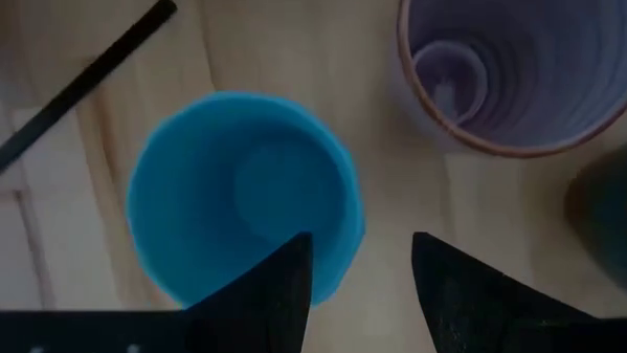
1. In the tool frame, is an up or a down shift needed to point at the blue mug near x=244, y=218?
down
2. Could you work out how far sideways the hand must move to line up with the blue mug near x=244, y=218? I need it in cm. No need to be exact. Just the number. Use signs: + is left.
7
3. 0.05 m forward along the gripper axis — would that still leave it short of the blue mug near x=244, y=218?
yes
